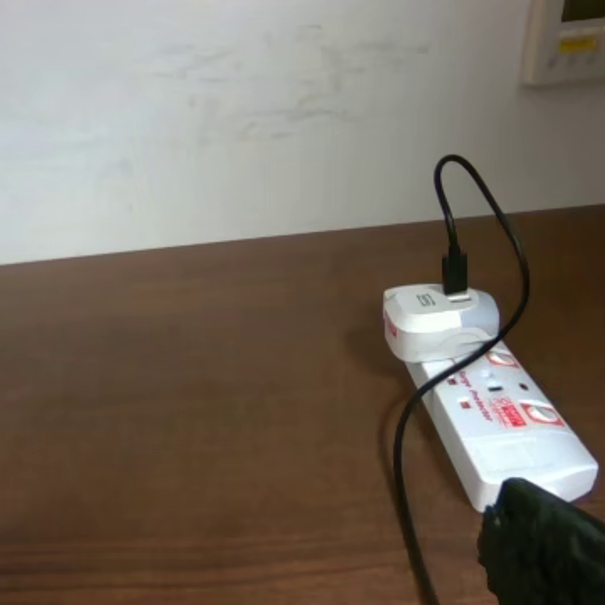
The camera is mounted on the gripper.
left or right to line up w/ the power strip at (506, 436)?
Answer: Hmm, right.
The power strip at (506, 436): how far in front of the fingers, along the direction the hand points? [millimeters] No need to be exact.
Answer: 165 mm.
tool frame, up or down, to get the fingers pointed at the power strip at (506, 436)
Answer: Shift down.
